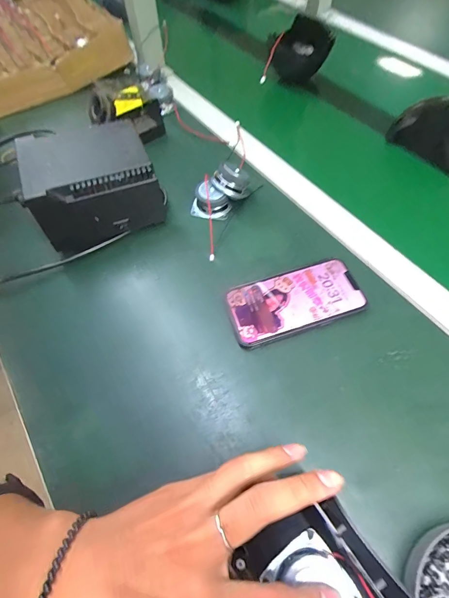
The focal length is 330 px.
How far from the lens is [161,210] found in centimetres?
41.0

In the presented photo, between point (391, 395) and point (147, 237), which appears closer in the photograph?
point (391, 395)

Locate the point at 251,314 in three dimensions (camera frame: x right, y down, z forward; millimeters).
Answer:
(29, 17, 351)

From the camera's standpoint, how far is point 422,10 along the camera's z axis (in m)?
1.44

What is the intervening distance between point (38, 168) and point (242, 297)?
255 mm

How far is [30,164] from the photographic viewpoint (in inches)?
13.51

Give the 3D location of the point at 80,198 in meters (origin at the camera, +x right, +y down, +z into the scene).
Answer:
(-0.157, -0.110, 0.356)

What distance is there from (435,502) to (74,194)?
44.1 centimetres

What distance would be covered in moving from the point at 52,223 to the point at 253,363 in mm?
271

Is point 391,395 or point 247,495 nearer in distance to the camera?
point 247,495

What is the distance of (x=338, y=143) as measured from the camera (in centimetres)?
78.4

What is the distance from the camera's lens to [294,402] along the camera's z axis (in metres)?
0.31

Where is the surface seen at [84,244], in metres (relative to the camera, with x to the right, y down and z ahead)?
(-0.171, -0.067, 0.400)

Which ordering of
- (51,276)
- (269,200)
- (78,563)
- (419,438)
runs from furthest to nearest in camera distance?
(269,200) > (51,276) > (419,438) > (78,563)

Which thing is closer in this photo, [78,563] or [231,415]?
[78,563]

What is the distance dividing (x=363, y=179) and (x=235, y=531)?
2.843 feet

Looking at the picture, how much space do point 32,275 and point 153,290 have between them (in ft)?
0.48

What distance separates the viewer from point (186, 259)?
1.309 ft

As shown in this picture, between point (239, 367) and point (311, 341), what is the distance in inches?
3.10

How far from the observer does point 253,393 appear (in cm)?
31.7

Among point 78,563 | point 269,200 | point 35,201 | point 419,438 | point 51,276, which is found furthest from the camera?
point 269,200

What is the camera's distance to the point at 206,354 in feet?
1.09

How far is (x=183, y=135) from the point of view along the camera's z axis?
20.62 inches
